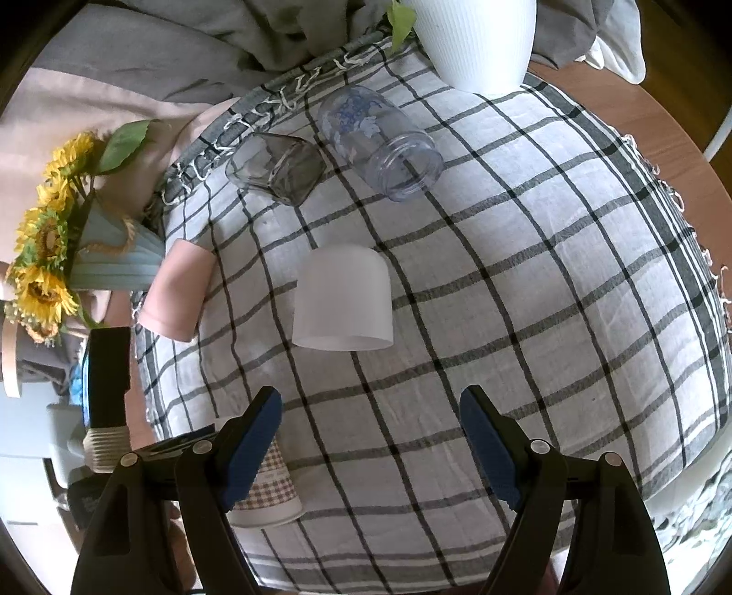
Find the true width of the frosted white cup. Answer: 6.5 centimeters
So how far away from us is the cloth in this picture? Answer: 18.4 centimeters
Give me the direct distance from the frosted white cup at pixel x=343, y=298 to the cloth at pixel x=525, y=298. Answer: 13.1 centimeters
